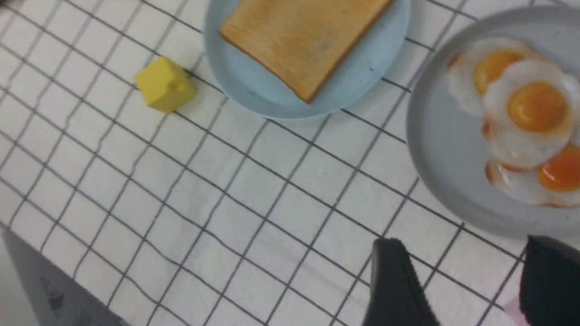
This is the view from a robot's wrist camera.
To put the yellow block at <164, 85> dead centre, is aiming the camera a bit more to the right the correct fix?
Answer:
no
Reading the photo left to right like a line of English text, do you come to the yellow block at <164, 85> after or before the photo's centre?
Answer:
before
